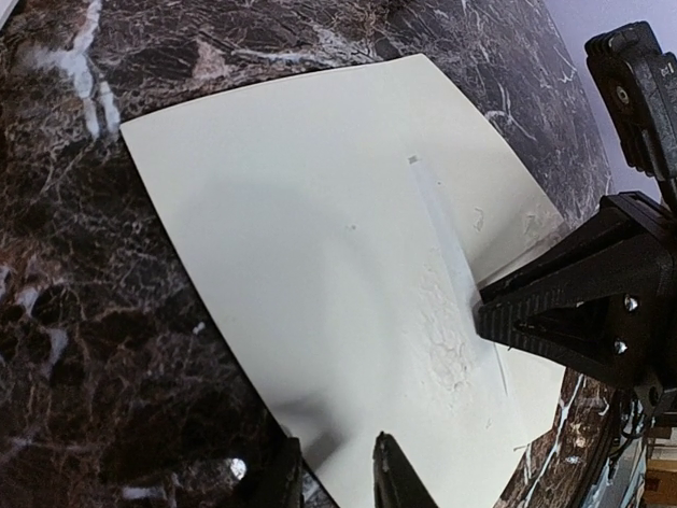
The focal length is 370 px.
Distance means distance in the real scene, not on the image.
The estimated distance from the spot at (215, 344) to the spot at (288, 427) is 32 millimetres.
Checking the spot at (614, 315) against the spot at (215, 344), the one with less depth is the spot at (215, 344).
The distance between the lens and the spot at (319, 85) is 118 millimetres.
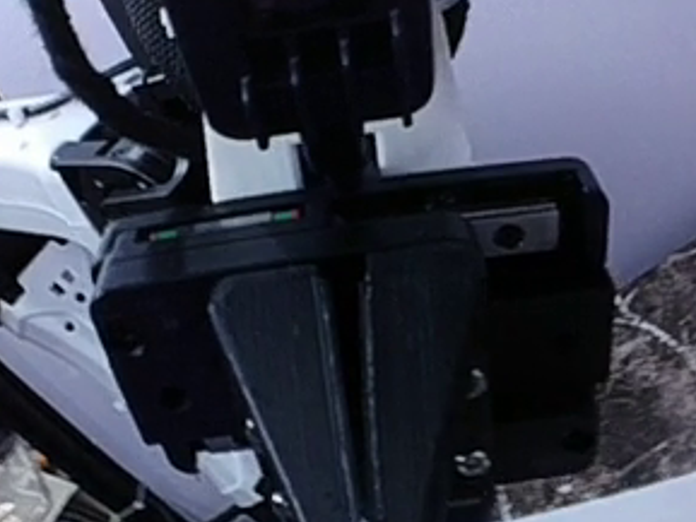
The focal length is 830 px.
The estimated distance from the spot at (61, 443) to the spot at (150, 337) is 643 millimetres.
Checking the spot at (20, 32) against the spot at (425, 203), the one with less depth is the spot at (425, 203).
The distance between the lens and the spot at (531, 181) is 159 millimetres.
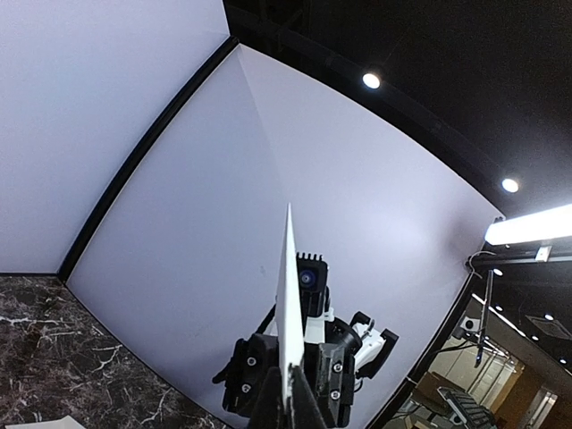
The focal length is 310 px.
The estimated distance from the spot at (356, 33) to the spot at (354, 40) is 87 millimetres.
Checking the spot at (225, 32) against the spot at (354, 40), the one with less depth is the spot at (225, 32).
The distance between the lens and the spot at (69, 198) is 692 millimetres.
